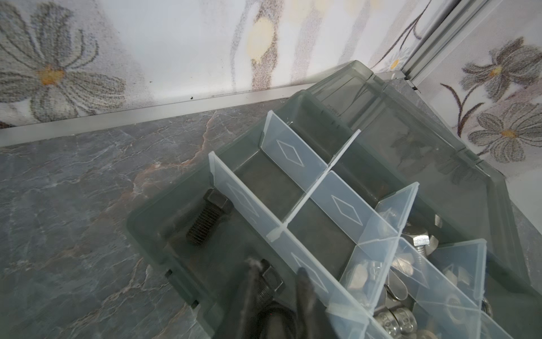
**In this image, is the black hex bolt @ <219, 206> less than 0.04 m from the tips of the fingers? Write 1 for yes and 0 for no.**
0

